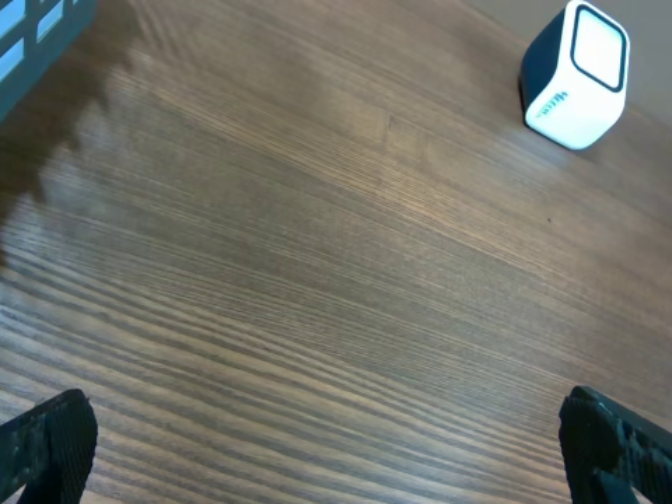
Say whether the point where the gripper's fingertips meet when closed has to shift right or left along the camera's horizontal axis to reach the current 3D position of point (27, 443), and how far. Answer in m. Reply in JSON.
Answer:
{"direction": "left", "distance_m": 0.048}

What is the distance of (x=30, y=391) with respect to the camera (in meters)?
0.183

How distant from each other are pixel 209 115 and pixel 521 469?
11.51 inches

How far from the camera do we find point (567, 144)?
0.488 meters

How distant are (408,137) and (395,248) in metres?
0.117

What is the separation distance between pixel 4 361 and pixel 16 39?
13.7 cm

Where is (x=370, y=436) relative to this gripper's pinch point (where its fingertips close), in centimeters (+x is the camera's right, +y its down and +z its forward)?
(2.0, 6.2, 14.2)

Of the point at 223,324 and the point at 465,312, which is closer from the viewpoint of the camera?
the point at 223,324

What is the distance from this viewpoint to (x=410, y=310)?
11.41 inches

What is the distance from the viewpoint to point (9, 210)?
0.213 m

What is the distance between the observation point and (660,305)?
42.1 centimetres

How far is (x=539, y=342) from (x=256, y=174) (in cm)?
23.0

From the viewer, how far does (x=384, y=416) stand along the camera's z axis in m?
0.247

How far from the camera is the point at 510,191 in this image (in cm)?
40.6

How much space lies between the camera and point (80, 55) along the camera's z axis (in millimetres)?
275

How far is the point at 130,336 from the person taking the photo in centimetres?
21.0

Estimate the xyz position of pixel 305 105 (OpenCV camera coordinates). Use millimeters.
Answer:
(-23, -110, 342)

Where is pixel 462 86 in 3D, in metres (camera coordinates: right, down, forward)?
(0.128, -0.168, 0.461)

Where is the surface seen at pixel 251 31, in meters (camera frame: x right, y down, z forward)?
(-0.067, -0.175, 0.359)

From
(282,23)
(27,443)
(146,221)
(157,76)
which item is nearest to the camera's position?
(27,443)

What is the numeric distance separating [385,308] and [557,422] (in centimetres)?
13.9

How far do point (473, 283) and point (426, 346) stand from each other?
0.237ft

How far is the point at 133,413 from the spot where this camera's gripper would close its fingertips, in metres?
0.137

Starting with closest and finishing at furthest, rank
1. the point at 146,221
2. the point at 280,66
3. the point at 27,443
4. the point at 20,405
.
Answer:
1. the point at 27,443
2. the point at 20,405
3. the point at 146,221
4. the point at 280,66

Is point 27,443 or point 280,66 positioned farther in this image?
point 280,66

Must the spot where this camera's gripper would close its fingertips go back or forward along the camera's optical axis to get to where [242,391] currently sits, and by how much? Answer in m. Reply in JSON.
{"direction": "forward", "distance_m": 0.125}

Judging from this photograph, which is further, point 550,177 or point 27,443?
point 550,177
